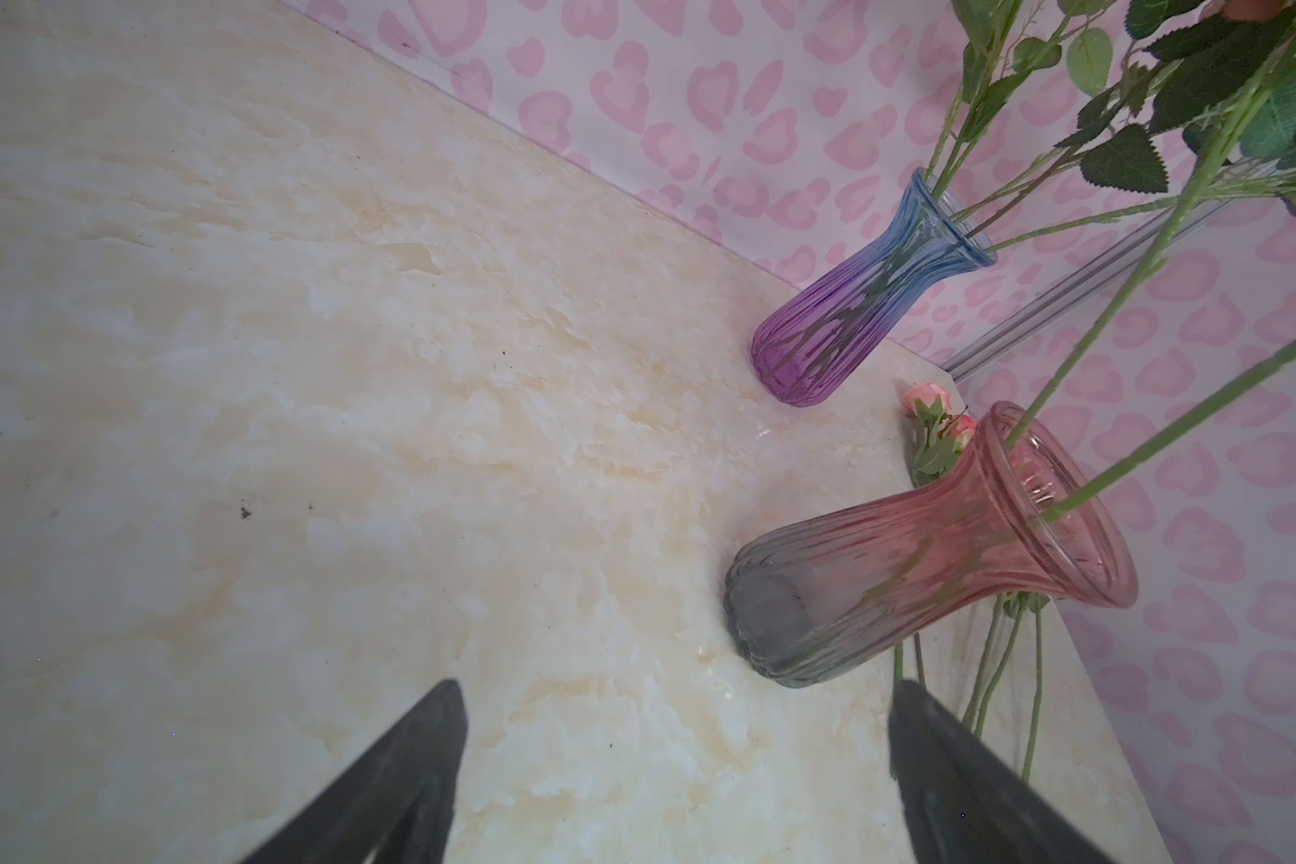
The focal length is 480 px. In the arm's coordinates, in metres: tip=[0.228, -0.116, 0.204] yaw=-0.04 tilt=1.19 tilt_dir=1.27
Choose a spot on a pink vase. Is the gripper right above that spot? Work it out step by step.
Pink vase: pixel (919, 568)
Spot straight below the gripper: (440, 780)
Error right in the picture ≈ 0.192 m
Error up in the picture ≈ 0.085 m
Picture right, in the arm's axes = (cos(yaw), sin(yaw)) = (cos(-0.04), sin(-0.04)) = (0.999, -0.040)
Picture up, in the arm's axes = (-sin(yaw), cos(yaw)) = (0.040, 0.999)
Move = error right · picture right + error up · picture up = 0.192 · (0.999, -0.040) + 0.085 · (0.040, 0.999) = (0.195, 0.077) m
Target = tip + move = (0.228, -0.116) + (0.195, 0.077) = (0.423, -0.039) m
Distance to move = √(0.195² + 0.077²) = 0.210 m
Lined up (within 0.02 m)? 0.210 ≥ 0.02, so no
